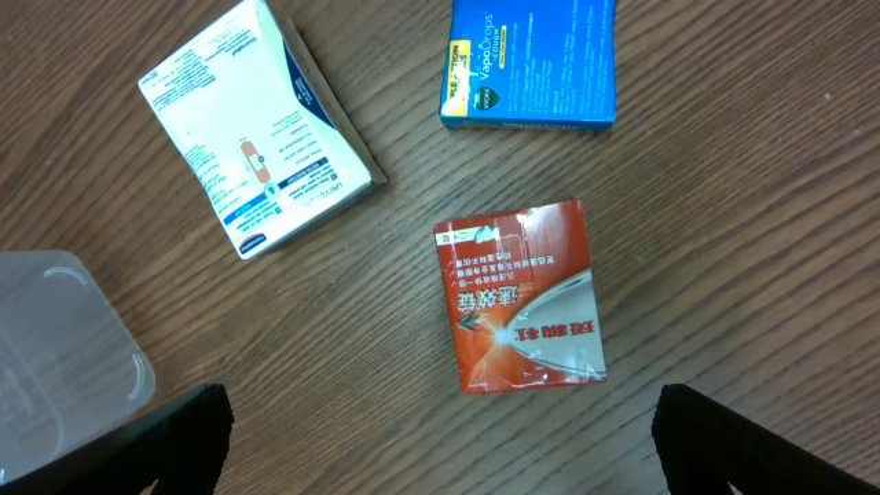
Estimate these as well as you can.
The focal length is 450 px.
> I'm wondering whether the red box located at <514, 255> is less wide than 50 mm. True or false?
false
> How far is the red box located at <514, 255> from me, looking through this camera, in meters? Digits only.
0.213
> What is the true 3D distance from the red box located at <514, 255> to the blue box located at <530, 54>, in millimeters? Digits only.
93
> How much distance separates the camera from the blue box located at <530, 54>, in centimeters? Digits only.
20.4
